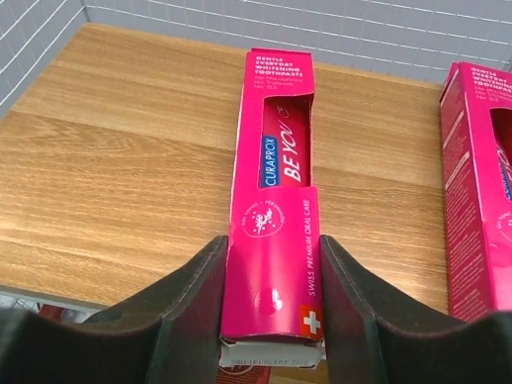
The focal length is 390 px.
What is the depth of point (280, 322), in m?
0.11
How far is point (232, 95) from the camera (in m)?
0.24
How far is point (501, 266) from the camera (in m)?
0.14
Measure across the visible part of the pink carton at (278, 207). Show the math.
True size ~ 3.2 cm
Opposite edges: (231, 207), (317, 207)
Apparent size = 317 - 231 = 86 px
